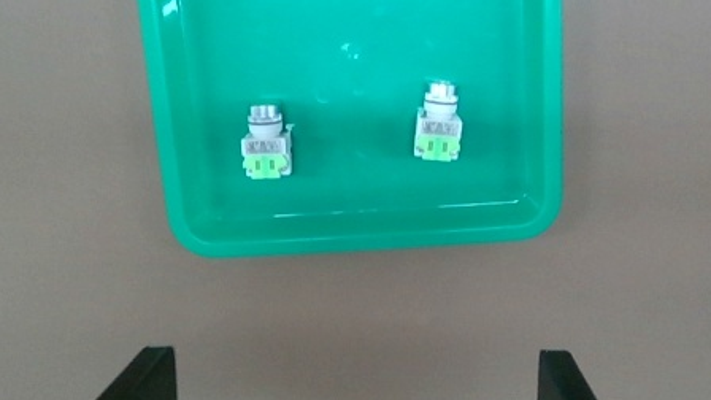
| TCP to the green tray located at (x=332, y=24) along tool axis | 14.2 inches |
| the green tray left or right of hand | left |
